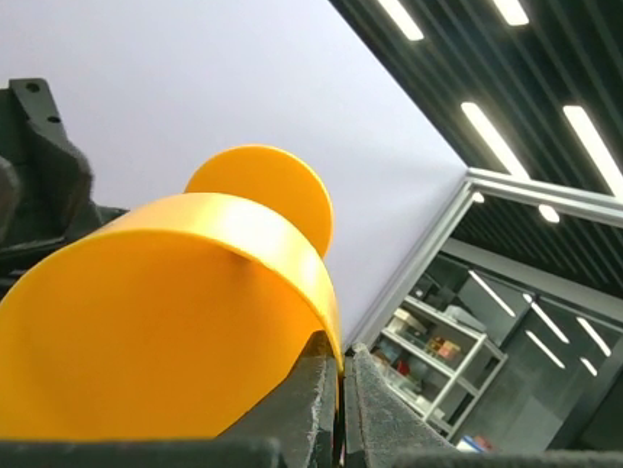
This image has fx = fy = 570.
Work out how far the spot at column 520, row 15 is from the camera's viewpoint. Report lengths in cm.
approximately 233 cm

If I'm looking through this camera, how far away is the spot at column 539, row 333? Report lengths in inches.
approximately 178 in

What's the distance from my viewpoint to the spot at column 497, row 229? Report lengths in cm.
approximately 473 cm

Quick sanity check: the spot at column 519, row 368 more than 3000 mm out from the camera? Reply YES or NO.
YES

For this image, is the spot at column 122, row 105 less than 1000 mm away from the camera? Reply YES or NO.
YES

